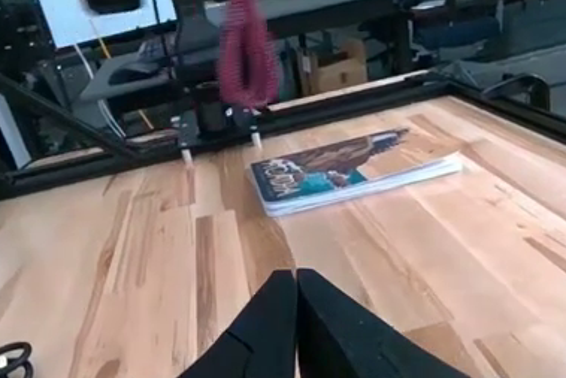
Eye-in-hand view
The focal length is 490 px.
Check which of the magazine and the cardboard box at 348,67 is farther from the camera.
I think the cardboard box.
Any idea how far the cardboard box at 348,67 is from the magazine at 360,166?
About 280.6 cm.
